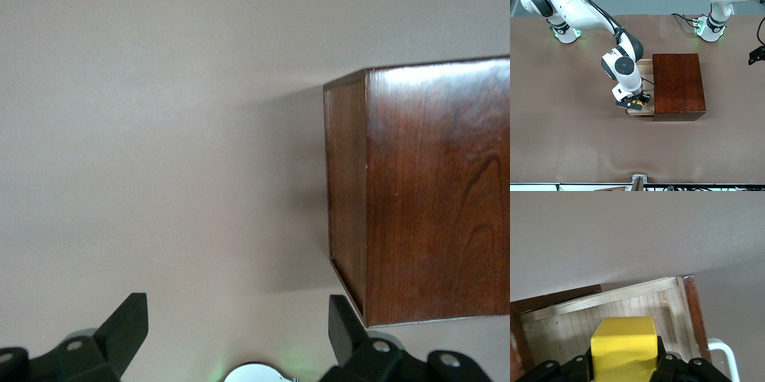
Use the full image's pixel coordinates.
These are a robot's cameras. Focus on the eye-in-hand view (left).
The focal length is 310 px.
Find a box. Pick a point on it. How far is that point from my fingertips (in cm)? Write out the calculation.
Where the fingertips would meet: at (238, 310), depth ≈ 16.4 cm
Box: at (430, 191), depth ≈ 38.3 cm
Forward = object depth - fingertip depth = 38.3 - 16.4 = 21.9 cm
Right of the fingertips ≈ 22.7 cm
Down from the fingertips ≈ -6.6 cm
Straight-line distance = sqrt(forward^2 + right^2 + down^2) = sqrt(21.9^2 + 22.7^2 + (-6.6)^2) = 32.2 cm
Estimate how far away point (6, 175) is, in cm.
58.3
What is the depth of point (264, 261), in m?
0.64
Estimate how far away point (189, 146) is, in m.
0.58
